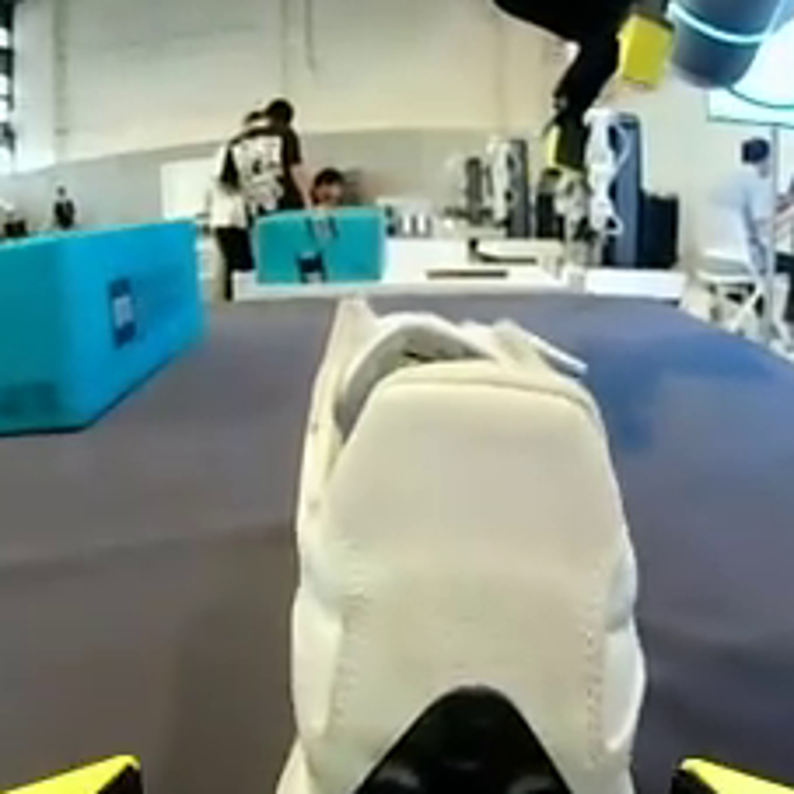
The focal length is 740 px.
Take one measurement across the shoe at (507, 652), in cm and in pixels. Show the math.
Actual span ~ 6.1 cm
Opposite edges: (293, 629), (641, 668)
Span in pixels = sqrt((641 - 293)**2 + (668 - 629)**2) = 350 px
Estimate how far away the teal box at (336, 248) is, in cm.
168.0
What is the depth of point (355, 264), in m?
1.61
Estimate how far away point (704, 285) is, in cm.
383.5
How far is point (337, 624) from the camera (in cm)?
11.6
